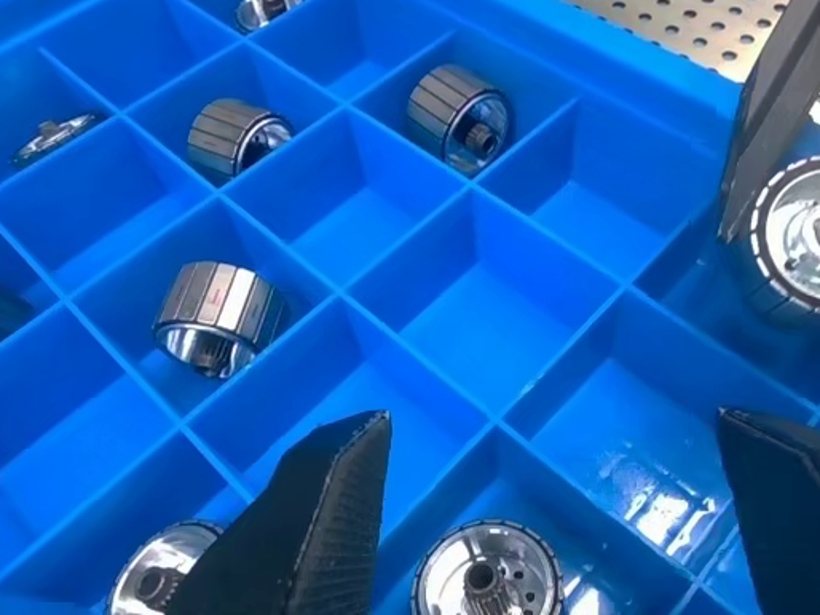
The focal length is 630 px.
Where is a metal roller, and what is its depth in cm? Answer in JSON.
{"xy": [222, 315], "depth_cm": 17.1}
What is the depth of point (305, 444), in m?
0.084
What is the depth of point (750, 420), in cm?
9.3
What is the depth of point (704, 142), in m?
0.180
